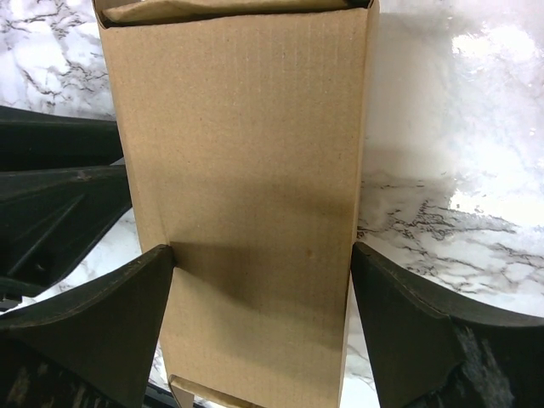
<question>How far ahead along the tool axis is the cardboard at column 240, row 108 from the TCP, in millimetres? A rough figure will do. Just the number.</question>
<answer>16</answer>
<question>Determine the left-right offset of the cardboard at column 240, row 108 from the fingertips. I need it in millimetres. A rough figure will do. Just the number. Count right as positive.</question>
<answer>-5</answer>
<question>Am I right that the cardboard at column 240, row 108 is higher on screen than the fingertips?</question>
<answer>yes</answer>
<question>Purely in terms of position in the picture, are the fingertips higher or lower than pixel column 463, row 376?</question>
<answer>higher</answer>
